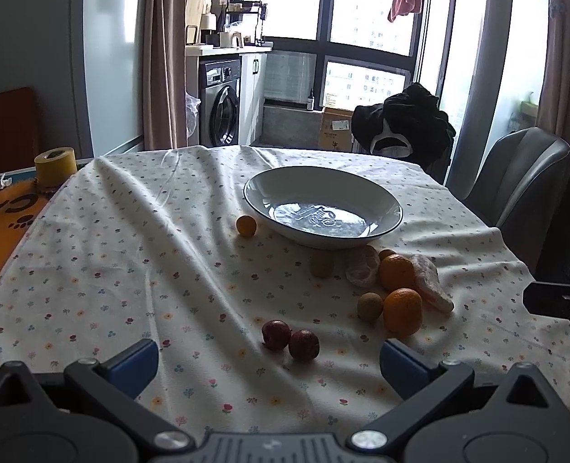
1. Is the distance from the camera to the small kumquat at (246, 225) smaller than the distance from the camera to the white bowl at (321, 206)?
yes
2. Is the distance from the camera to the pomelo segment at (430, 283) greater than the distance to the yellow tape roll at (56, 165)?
no
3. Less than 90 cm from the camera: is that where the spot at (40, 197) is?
yes
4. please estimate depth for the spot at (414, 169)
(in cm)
70.9 cm
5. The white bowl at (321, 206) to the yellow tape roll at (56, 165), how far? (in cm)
46.4 cm
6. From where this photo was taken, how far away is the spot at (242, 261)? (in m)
0.365 m
